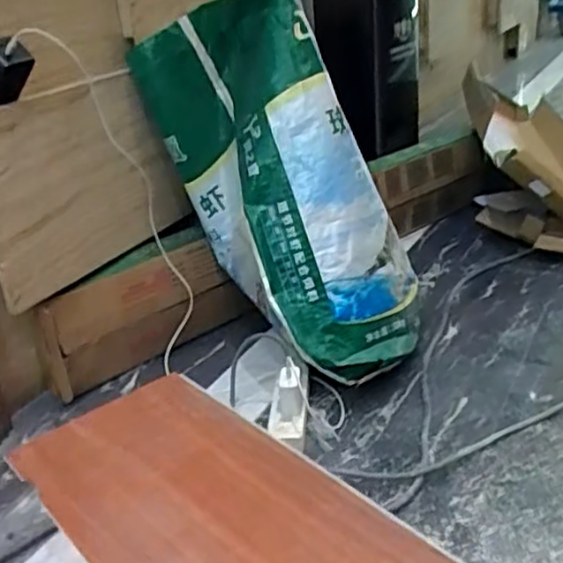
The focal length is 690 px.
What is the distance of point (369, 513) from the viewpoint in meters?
0.51

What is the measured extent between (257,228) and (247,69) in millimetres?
257

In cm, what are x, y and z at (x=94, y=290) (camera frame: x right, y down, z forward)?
(-30.8, 1.5, 113.1)

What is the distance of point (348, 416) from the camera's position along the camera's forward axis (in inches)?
41.24

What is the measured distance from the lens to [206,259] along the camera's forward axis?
125.9 centimetres

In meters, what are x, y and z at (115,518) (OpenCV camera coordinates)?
(-0.129, 0.184, 0.534)

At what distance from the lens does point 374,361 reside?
107.2 cm

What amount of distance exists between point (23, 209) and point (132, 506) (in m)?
0.58

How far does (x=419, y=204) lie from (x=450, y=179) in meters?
0.09

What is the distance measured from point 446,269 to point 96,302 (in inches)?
28.18

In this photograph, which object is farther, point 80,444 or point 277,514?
point 80,444

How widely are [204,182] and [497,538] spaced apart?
705 millimetres

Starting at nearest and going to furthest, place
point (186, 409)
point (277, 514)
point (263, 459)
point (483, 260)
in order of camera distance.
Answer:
point (277, 514) < point (263, 459) < point (186, 409) < point (483, 260)

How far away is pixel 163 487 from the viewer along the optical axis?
1.818ft

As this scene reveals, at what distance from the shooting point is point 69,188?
1049 mm

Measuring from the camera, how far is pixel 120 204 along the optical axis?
45.22 inches

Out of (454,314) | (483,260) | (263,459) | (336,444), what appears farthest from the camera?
(483,260)

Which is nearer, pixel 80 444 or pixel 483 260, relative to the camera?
pixel 80 444

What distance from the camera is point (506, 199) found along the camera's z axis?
153.8 cm

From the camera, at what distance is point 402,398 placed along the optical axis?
1.08 metres

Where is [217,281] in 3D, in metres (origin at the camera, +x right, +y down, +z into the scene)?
(-0.118, 0.001, 1.265)

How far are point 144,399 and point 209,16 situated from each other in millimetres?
643

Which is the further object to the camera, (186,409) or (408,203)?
(408,203)
